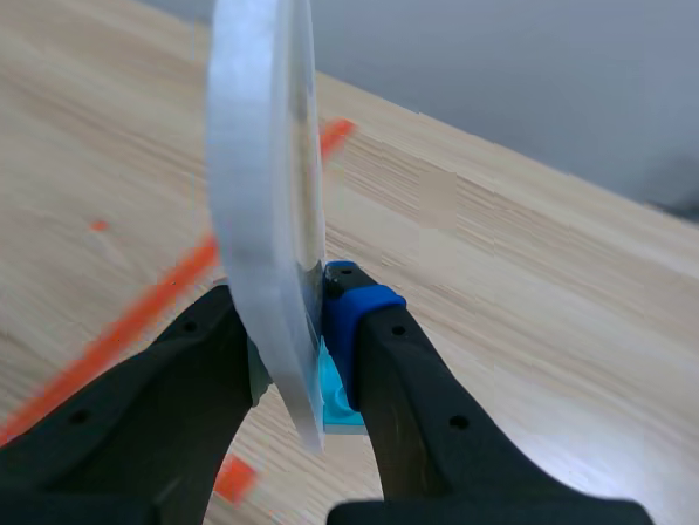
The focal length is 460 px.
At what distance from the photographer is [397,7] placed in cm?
95.5

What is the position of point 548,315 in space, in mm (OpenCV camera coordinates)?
(147, 39, 336)

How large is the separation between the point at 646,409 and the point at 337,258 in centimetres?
23.4

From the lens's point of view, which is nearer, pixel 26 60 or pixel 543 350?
pixel 543 350

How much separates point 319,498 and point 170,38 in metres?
0.503

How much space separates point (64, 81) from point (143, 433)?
0.497m

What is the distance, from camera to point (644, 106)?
3.669 ft

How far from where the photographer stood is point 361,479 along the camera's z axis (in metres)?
0.253

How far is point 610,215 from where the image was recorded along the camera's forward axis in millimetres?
412

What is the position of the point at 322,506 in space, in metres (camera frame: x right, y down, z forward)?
(-0.014, 0.131, 0.243)

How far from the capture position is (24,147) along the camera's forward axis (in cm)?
38.5

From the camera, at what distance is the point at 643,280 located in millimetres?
367

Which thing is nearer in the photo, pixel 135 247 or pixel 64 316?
pixel 64 316

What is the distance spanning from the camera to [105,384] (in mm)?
70

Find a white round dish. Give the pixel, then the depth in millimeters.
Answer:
(268, 161), 59 millimeters

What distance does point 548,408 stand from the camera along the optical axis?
291mm

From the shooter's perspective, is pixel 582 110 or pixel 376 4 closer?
pixel 376 4

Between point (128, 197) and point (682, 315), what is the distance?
0.443 meters
